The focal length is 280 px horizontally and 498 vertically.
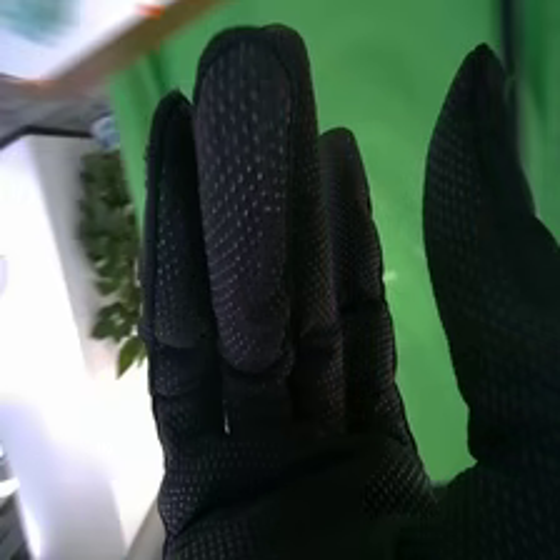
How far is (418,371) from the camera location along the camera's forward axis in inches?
44.64

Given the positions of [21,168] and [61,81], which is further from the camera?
[21,168]

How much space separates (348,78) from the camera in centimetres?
103.2

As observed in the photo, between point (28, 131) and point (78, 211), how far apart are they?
48.1 cm

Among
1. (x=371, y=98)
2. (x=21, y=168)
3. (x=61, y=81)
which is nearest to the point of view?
(x=61, y=81)

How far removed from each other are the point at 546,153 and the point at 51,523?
3.971m

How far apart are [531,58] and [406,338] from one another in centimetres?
72.6

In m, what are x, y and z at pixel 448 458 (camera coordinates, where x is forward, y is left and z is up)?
(1.154, -0.683, -0.418)

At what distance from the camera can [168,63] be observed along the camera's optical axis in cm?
120.1

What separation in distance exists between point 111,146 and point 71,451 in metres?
1.642

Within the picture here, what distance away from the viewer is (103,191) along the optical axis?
8.420 feet

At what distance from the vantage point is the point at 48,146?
2379 mm

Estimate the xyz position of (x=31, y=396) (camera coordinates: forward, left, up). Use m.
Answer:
(2.571, 2.310, -0.610)

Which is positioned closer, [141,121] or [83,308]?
[141,121]

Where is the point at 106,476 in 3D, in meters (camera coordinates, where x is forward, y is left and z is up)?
(2.616, 1.650, -1.041)

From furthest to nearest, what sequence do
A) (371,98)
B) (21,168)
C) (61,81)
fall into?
(21,168) > (371,98) > (61,81)

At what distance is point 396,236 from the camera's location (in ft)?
3.518

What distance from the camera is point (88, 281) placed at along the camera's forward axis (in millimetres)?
2607

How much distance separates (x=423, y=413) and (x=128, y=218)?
253.0 cm

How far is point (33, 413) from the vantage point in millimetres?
2592

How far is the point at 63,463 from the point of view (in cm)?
262.9

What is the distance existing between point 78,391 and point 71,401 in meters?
0.099

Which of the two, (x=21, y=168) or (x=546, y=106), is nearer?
(x=546, y=106)
